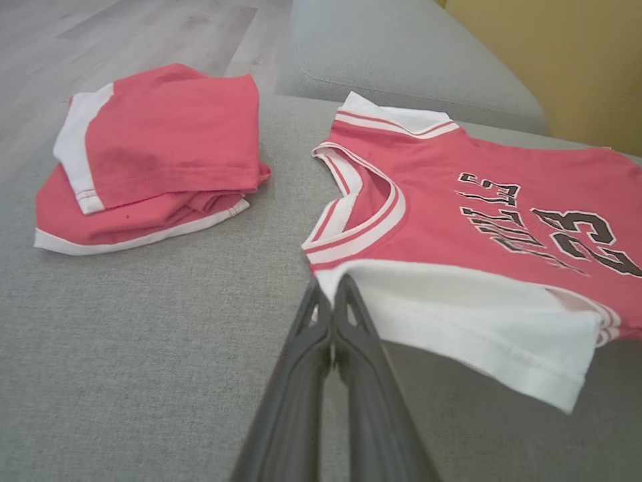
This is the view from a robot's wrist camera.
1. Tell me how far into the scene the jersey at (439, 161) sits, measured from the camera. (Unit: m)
Roughly 0.35 metres.
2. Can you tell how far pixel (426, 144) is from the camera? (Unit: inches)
About 15 inches.
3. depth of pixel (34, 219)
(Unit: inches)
10 inches from the camera.
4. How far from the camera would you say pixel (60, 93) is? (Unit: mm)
Somewhere near 1081 millimetres.
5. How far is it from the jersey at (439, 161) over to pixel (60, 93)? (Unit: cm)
About 129 centimetres apart.
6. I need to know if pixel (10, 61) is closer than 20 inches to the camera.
No
